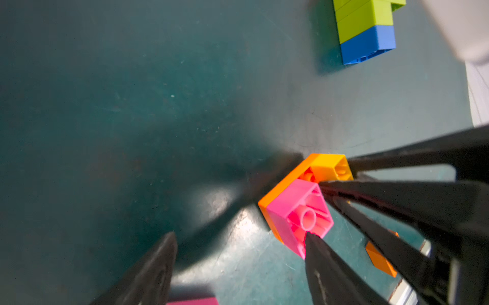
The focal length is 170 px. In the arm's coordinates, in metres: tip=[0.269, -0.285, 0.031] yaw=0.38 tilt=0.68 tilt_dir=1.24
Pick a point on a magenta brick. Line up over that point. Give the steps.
Magenta brick: pixel (299, 211)
Spot straight below the gripper: (229, 231)
Error right in the picture ≈ 0.034 m
Error up in the picture ≈ 0.015 m
Picture right, in the arm's axes = (cos(yaw), sin(yaw)) = (cos(0.38), sin(0.38)) = (0.929, 0.371)
Picture up, in the arm's axes = (-sin(yaw), cos(yaw)) = (-0.371, 0.929)
Move = error right * picture right + error up * picture up = 0.034 * (0.929, 0.371) + 0.015 * (-0.371, 0.929) = (0.026, 0.027) m
Target = tip + move = (0.269, -0.285) + (0.026, 0.027) = (0.295, -0.258) m
Length of the move = sqrt(0.026^2 + 0.027^2) = 0.037 m
Lined up to begin with (within 0.02 m)? 0.037 >= 0.02, so no
